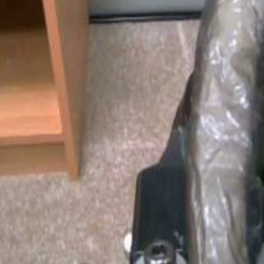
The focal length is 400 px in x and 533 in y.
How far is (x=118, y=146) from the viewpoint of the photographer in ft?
1.989

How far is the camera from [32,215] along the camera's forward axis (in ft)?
1.790

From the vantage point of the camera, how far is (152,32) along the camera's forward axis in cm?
77.4

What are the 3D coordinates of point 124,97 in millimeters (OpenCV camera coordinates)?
(-9, -41, 668)

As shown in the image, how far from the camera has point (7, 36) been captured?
0.673 meters

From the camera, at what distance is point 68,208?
0.547 metres

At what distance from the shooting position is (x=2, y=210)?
0.553 meters

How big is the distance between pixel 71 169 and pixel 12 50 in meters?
0.190

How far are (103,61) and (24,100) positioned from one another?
0.617 ft

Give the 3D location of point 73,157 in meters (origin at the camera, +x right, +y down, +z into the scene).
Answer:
(-0.075, 0.026, 0.546)

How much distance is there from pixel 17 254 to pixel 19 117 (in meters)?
0.135

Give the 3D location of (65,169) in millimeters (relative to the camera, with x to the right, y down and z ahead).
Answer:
(-91, 40, 584)

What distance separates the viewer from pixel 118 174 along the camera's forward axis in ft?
1.889

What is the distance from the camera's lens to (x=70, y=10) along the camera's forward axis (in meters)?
0.527

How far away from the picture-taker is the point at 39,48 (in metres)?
0.651
